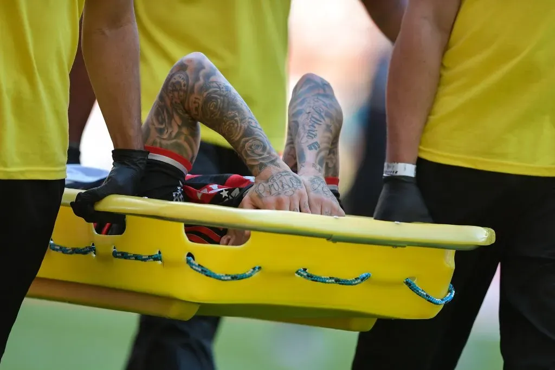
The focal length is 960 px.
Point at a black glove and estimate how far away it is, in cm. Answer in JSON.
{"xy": [113, 185], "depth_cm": 188.6}
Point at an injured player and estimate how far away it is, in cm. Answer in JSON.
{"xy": [248, 141], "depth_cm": 202.1}
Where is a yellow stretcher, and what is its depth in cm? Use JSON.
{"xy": [254, 265], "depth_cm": 178.0}
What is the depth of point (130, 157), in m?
2.01
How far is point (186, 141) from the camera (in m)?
2.13
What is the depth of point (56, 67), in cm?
170.8
